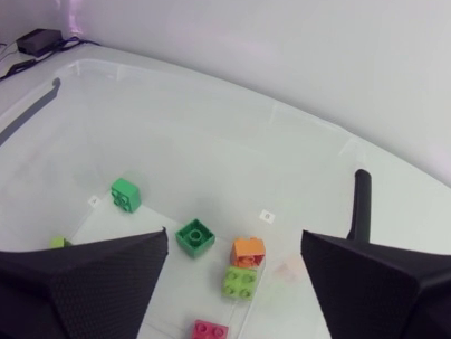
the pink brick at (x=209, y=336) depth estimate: 20 cm
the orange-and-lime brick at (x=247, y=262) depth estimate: 26 cm
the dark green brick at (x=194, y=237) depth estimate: 28 cm
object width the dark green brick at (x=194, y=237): 4 cm
